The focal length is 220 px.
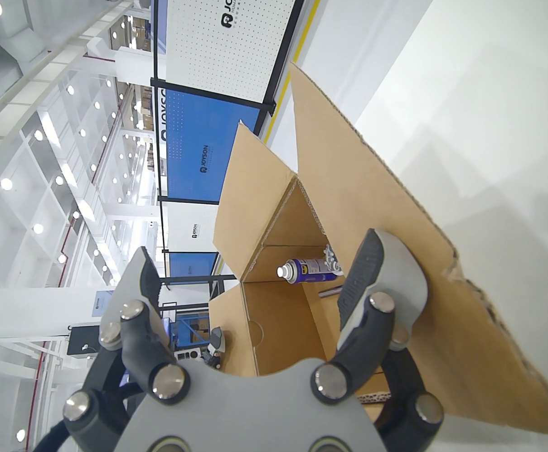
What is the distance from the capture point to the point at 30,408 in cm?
289.8

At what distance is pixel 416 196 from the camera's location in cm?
29.1

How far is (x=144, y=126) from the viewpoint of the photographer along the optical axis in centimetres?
592.6

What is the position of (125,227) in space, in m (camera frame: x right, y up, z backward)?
(-4.007, -0.094, -5.570)

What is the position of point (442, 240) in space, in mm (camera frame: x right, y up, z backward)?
(59, -6, -78)

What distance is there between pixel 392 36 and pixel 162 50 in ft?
5.886

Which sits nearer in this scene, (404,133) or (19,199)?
(404,133)

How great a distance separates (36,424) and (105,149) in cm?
565.3

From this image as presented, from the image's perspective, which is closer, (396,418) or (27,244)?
(396,418)

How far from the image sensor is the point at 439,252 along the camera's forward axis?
0.262 feet

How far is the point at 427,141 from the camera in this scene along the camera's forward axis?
0.275 m

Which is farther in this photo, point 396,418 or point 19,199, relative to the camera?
point 19,199

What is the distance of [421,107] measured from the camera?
279mm

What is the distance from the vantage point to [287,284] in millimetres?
505

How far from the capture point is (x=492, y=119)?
213 mm

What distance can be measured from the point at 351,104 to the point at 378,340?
4.837 ft

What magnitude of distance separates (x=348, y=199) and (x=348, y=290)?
0.062 metres

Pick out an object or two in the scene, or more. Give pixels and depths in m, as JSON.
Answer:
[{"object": "blue-and-white spray can", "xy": [304, 269], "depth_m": 0.378}, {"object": "thin metal rod", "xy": [328, 293], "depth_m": 0.431}]
